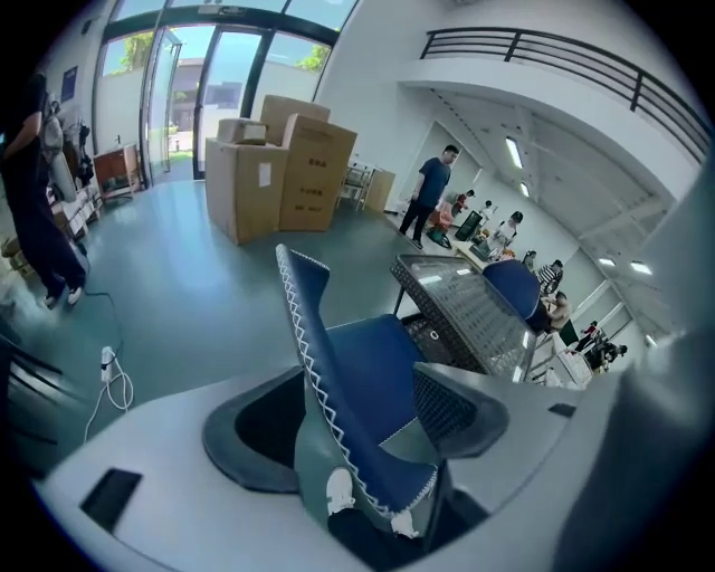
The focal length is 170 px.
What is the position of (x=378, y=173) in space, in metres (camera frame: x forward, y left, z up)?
(3.110, -0.384, 2.354)

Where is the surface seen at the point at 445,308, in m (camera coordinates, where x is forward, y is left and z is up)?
(0.506, -0.274, -0.071)

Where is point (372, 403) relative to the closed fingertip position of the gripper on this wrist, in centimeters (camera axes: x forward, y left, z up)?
(33.3, -3.0, -29.4)

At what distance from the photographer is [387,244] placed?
2398 millimetres

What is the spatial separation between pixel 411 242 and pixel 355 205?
1371 mm

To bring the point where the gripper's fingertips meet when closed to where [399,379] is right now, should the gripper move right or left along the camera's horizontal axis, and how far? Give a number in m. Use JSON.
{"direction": "right", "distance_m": 0.129}

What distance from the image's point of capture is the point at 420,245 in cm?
301.4

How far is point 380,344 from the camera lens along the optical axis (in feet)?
2.008

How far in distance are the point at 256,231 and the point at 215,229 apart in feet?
1.564

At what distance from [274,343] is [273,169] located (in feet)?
4.247

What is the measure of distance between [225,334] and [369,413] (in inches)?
34.53

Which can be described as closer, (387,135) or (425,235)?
(387,135)

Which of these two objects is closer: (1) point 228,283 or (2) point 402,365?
(2) point 402,365

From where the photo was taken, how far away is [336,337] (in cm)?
56.7

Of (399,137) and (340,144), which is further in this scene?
(399,137)

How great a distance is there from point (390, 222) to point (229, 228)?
2.769 metres

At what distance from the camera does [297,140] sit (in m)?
1.073

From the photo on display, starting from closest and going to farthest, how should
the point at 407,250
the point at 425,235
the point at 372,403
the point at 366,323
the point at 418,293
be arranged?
1. the point at 372,403
2. the point at 418,293
3. the point at 366,323
4. the point at 407,250
5. the point at 425,235

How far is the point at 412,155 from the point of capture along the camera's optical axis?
3.220 metres

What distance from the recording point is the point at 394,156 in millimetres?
3065

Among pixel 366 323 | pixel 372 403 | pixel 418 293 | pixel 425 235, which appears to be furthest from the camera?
pixel 425 235

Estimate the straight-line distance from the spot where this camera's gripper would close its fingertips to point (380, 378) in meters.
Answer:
0.477

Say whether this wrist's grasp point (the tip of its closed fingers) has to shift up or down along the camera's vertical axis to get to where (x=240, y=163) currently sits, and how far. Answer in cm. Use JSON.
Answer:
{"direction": "up", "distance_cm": 89.3}

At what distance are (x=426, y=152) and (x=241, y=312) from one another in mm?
4766

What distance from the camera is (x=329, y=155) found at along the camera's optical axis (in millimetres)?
1291

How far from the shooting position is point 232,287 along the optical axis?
1.006 metres

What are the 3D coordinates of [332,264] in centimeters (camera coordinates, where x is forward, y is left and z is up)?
(157.0, 25.7, 21.5)
